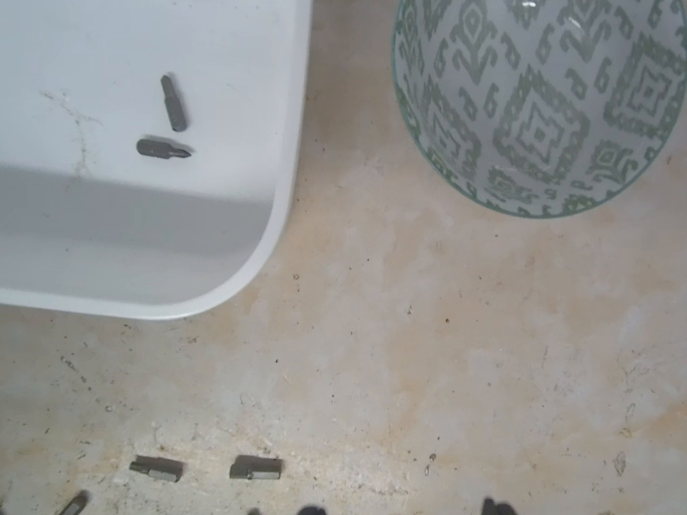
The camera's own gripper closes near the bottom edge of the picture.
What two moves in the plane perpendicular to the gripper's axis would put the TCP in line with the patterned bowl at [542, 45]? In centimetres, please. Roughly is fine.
Right 6 cm; up 7 cm
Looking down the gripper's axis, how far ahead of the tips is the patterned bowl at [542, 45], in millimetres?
180 mm
